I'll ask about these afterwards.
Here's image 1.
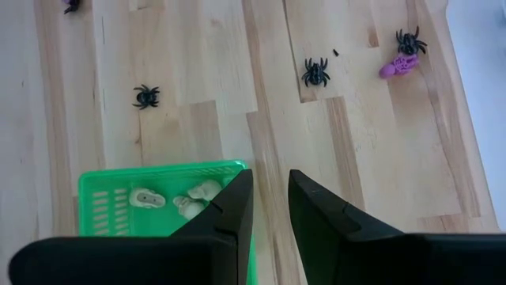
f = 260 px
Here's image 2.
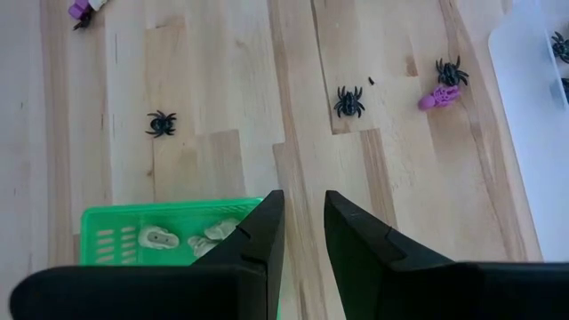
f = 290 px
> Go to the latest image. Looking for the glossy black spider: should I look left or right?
left
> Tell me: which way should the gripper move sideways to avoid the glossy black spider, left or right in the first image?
right
